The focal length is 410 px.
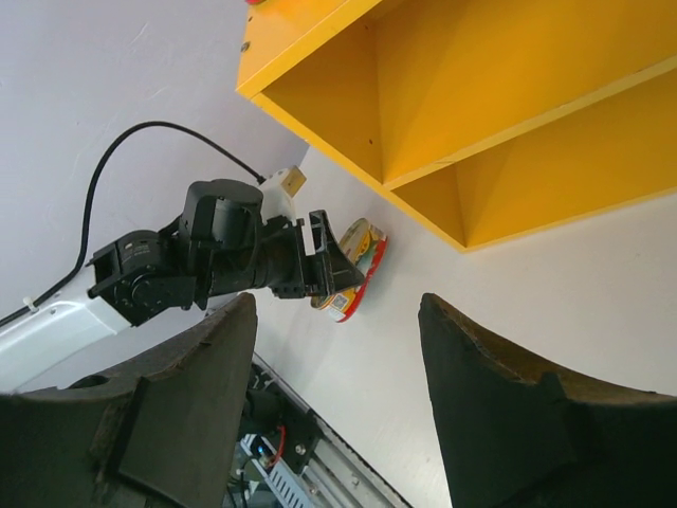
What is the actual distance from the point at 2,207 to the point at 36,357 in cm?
34.9

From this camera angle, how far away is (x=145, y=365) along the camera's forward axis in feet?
0.274

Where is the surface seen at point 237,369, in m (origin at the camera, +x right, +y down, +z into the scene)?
(-0.030, 0.034, 0.119)

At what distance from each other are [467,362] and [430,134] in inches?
11.92

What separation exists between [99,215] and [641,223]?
749 mm

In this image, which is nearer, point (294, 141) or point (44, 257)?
point (44, 257)

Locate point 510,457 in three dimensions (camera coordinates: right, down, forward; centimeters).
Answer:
(3.0, 3.6, 7.2)

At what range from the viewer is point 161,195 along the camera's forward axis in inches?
28.81

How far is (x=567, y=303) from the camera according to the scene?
0.422 metres

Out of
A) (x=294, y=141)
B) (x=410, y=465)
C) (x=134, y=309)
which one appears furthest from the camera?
(x=294, y=141)

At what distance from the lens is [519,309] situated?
451mm

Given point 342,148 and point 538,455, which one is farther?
point 342,148

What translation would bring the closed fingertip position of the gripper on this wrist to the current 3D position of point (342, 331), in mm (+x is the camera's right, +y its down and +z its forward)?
(2, 98, 458)

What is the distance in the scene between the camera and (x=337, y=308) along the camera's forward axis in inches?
21.18

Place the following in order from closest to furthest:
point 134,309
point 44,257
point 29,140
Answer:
point 134,309 → point 29,140 → point 44,257

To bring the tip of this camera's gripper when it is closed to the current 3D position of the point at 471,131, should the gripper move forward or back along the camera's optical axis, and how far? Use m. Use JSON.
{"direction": "forward", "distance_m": 0.186}

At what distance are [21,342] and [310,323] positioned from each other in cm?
37.8

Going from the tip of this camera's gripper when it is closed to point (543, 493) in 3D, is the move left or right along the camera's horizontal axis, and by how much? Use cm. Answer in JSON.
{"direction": "right", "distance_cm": 3.4}

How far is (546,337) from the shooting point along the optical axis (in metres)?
0.424

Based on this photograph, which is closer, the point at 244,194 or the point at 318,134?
the point at 318,134

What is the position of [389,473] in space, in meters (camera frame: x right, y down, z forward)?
(0.057, 0.260, 0.486)

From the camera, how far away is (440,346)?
118mm

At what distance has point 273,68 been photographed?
26.4cm

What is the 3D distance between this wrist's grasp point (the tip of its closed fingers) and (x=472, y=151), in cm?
23.9

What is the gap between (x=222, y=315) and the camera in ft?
0.383

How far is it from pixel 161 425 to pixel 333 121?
1.020 ft

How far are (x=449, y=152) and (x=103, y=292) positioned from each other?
1.059 ft
